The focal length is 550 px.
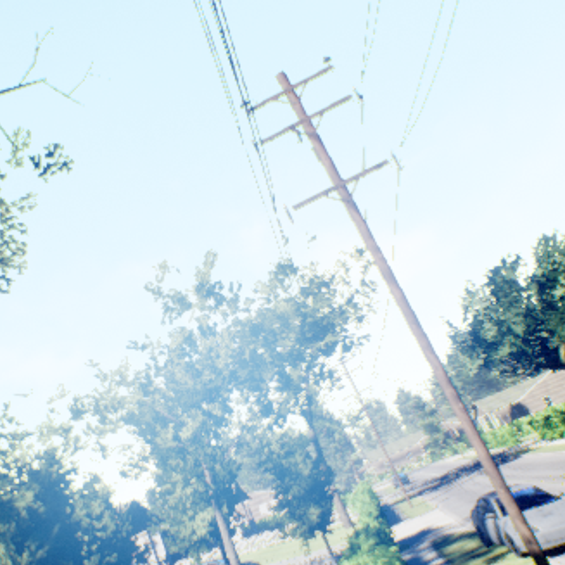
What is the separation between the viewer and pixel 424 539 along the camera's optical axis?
948 inches

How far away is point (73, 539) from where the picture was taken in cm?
746

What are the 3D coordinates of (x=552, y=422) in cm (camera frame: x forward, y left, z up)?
(4844, -2214, -1210)

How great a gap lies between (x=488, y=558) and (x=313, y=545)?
2529 cm

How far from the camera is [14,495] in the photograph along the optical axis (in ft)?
24.8

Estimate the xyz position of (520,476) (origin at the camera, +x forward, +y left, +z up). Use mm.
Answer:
(33898, -13967, -11776)

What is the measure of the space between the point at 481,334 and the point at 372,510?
17321 millimetres

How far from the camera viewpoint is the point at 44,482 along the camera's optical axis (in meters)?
7.98

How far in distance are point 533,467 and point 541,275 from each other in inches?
609

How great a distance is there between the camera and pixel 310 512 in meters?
22.1

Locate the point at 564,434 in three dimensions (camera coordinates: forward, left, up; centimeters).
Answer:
(4711, -2251, -1275)

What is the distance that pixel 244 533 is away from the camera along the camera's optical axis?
60.6m

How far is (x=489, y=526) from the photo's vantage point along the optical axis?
55.0ft

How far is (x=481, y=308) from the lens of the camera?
4322 cm

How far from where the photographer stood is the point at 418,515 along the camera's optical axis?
3288 cm

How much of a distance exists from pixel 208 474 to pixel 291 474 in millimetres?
6645
